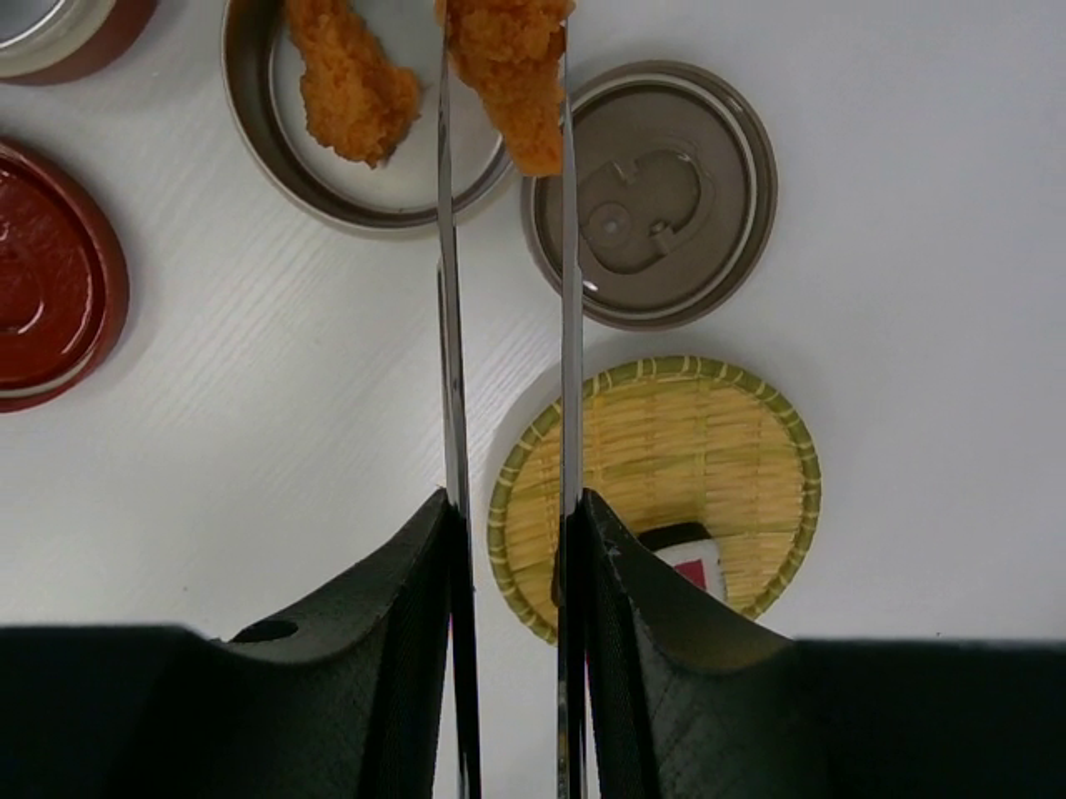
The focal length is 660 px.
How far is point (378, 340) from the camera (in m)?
0.307
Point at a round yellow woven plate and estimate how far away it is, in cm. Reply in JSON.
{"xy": [690, 440], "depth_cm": 33.9}
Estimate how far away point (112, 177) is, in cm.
26.9
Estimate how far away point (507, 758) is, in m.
0.402
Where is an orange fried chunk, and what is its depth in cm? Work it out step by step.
Position in the image: (360, 100)
Edges: (302, 89), (407, 69)
Apparent size = sqrt((407 - 302)^2 + (89 - 69)^2) = 107 px
Actual size: about 4.1 cm
Depth = focal length * actual size / apparent size = 660 * 4.1 / 107 = 25.3 cm
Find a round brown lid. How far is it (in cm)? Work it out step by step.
Position in the image: (64, 283)
Edges: (64, 173), (64, 390)
Apparent size = 390 - 173 = 217 px
Actual size: about 9.2 cm
Depth = focal length * actual size / apparent size = 660 * 9.2 / 217 = 28.0 cm
